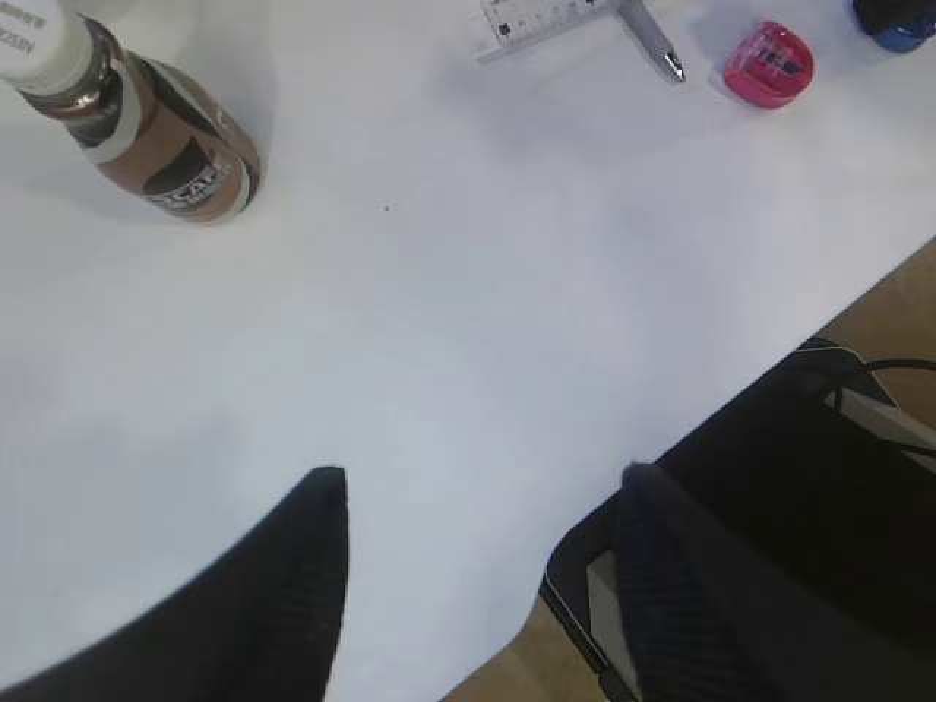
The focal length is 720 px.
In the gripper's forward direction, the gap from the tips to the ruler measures 0.33 m.
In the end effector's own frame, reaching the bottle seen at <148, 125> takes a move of 0.13 m to the left, 0.05 m up and 0.19 m forward.
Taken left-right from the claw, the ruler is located 0.02 m to the right.
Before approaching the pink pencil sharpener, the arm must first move 0.15 m to the right and 0.06 m up.
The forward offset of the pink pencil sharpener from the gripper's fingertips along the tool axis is 0.30 m.
